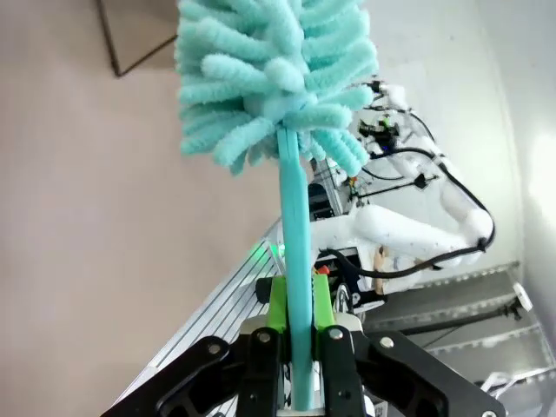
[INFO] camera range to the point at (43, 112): 0.281 m
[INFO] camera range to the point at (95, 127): 0.355 m
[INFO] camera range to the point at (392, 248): 0.930 m
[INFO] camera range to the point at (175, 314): 0.423 m
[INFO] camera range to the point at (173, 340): 0.468 m
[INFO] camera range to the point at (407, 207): 3.642 m
